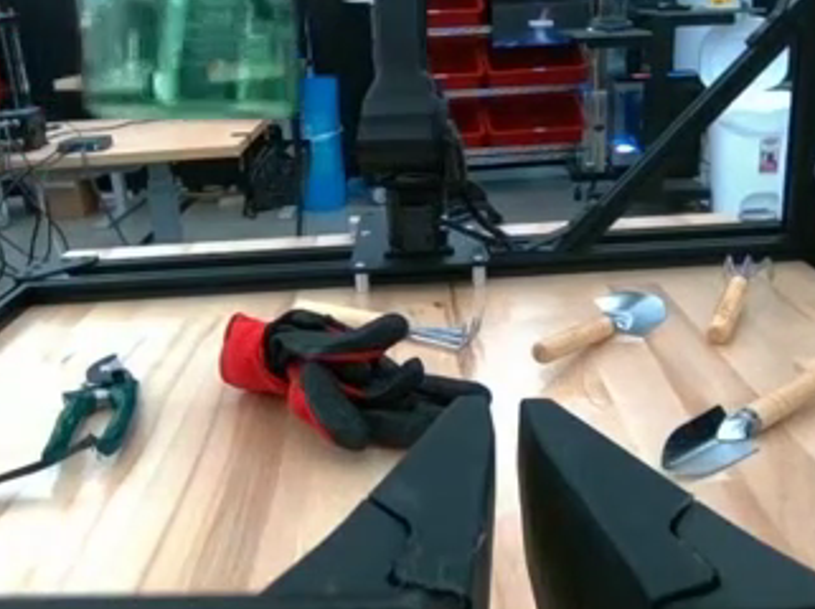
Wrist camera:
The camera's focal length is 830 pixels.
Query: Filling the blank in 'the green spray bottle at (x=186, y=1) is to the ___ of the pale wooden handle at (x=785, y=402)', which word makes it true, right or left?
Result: left
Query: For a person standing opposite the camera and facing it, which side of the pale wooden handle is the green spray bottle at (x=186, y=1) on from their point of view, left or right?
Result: right
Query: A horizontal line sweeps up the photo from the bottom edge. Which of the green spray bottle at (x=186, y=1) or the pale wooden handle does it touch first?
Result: the pale wooden handle
